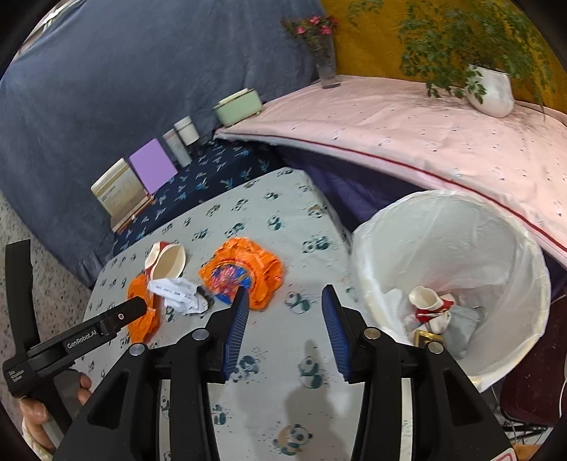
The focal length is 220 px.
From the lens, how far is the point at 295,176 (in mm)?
428

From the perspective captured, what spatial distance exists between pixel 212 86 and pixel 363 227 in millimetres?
972

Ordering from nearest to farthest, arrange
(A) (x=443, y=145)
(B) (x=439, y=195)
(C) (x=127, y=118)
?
(B) (x=439, y=195) → (A) (x=443, y=145) → (C) (x=127, y=118)

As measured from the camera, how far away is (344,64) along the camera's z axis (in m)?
0.836

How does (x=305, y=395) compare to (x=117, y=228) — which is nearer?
(x=305, y=395)

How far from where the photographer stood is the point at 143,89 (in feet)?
2.061

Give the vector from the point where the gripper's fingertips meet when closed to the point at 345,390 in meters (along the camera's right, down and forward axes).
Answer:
(0.052, 0.096, 0.024)

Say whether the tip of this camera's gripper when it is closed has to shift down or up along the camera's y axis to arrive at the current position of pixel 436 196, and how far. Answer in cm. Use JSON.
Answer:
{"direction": "up", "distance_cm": 9.4}

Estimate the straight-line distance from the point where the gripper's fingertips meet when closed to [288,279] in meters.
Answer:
0.131

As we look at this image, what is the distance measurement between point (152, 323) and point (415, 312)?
0.450 metres

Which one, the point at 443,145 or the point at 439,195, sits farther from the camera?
the point at 443,145

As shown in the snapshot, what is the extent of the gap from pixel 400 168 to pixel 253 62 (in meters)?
0.947

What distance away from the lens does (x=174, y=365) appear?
0.188 feet

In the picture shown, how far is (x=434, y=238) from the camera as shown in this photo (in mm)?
289

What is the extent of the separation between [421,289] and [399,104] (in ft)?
1.585

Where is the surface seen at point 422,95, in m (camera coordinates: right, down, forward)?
(0.436, -0.455, 0.483)

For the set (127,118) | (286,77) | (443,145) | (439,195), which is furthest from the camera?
(286,77)

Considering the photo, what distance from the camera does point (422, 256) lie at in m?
0.318

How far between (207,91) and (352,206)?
2.671 feet

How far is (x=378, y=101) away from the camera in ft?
1.691

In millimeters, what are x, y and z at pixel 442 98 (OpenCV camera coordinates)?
(481, -431, 439)

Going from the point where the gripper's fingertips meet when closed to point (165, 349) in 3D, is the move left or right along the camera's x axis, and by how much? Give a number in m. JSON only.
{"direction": "left", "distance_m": 0.048}

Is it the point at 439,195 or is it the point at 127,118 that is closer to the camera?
the point at 439,195

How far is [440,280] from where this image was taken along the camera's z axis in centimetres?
33.3

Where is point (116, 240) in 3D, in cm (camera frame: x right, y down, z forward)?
(-65.6, 0.8, 66.8)

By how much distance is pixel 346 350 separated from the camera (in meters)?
0.071

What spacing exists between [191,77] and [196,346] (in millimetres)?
1064
